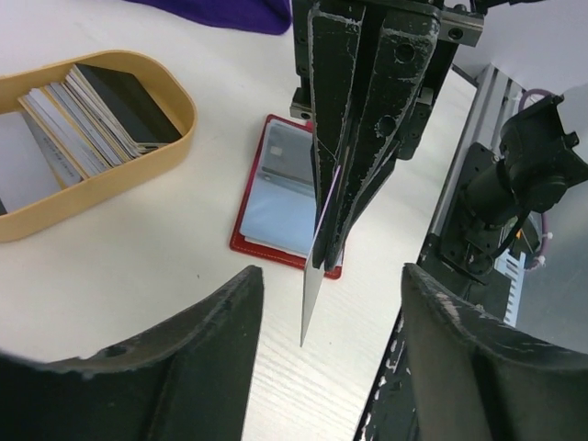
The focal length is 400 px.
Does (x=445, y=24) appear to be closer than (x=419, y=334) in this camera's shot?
No

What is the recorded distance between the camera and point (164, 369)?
65 millimetres

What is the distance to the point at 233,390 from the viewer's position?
10.5 cm

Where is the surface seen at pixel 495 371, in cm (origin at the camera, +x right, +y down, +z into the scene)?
(3.1, 2.3, 5.7)

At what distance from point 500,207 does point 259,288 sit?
35.8cm

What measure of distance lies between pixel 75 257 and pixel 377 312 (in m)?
0.249

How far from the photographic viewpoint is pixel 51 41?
37.5 centimetres

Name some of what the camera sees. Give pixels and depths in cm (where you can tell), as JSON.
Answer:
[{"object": "thin pale card", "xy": [311, 299]}, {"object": "red card holder", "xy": [282, 207], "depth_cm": 36.8}]

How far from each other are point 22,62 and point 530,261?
555mm

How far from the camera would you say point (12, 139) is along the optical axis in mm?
308

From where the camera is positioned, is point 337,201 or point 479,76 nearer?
point 337,201

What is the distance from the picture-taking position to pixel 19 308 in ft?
0.921

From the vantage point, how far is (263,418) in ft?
0.969

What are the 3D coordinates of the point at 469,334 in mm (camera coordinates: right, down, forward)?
(35, 23, 77)

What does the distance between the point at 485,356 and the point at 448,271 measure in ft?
1.221

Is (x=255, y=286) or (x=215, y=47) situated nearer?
(x=255, y=286)

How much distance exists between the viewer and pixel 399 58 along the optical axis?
0.153 meters

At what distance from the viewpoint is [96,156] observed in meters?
0.308
